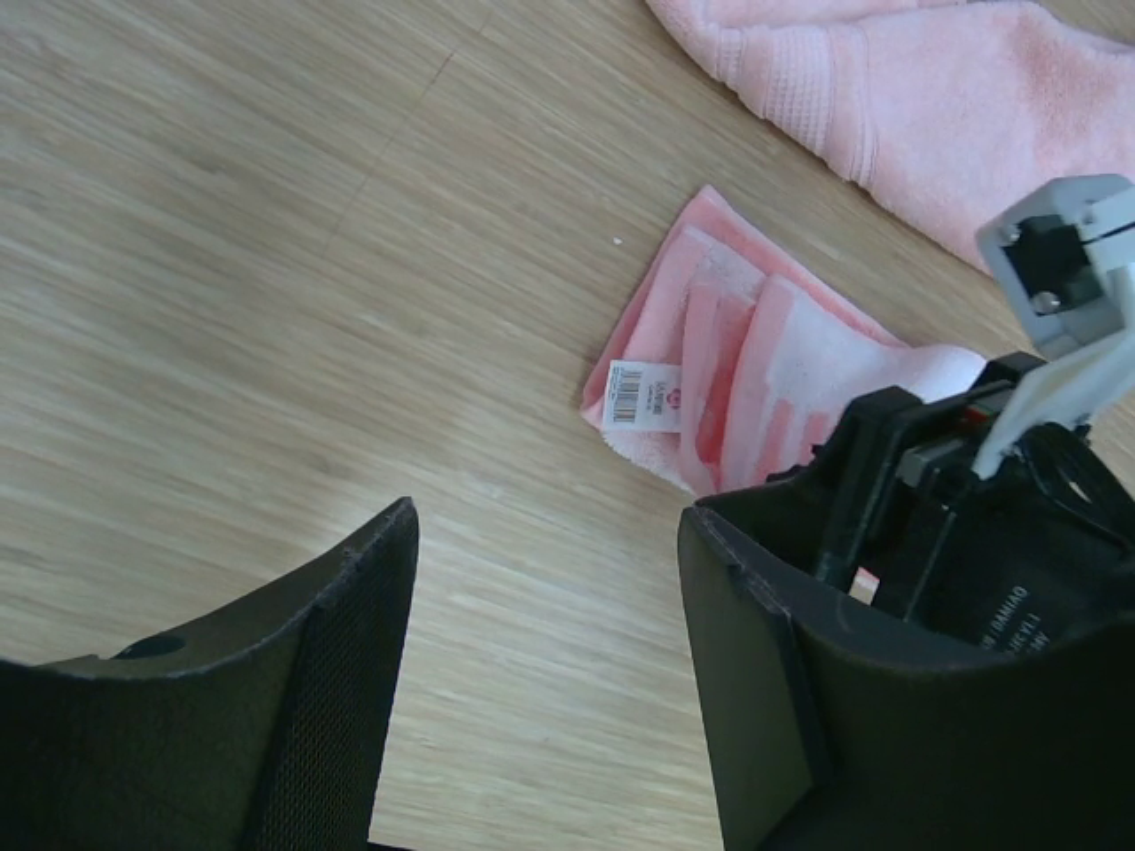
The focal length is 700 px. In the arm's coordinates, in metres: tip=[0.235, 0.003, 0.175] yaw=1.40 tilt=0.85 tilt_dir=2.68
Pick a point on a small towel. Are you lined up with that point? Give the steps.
Small towel: pixel (774, 353)
Going straight down, the gripper lands at: (438, 444)
Gap right in the picture ≈ 0.163 m
Gap up in the picture ≈ 0.041 m
Picture right, in the arm's axes = (cos(yaw), sin(yaw)) = (cos(1.40), sin(1.40)) = (0.170, 0.985)
Picture up, in the arm's axes = (-sin(yaw), cos(yaw)) = (-0.985, 0.170)
Move = gap right × picture right + gap up × picture up = 0.163 × (0.170, 0.985) + 0.041 × (-0.985, 0.170) = (-0.013, 0.168) m
Target = tip + move = (0.235, 0.003) + (-0.013, 0.168) = (0.222, 0.171) m
Length of the move = √((-0.013)² + 0.168²) = 0.169 m
Lined up (within 0.02 m)? 0.169 ≥ 0.02, so no
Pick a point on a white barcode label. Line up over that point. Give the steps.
White barcode label: pixel (644, 390)
Going straight down, the gripper lands at: (438, 444)
Gap right in the picture ≈ 0.093 m
Gap up in the picture ≈ 0.023 m
Picture right, in the arm's axes = (cos(yaw), sin(yaw)) = (cos(1.40), sin(1.40)) = (0.170, 0.985)
Picture up, in the arm's axes = (-sin(yaw), cos(yaw)) = (-0.985, 0.170)
Move = gap right × picture right + gap up × picture up = 0.093 × (0.170, 0.985) + 0.023 × (-0.985, 0.170) = (-0.007, 0.096) m
Target = tip + move = (0.235, 0.003) + (-0.007, 0.096) = (0.228, 0.099) m
Length of the move = √((-0.007)² + 0.096²) = 0.096 m
Lined up already (within 0.02 m)? 0.096 ≥ 0.02, so no
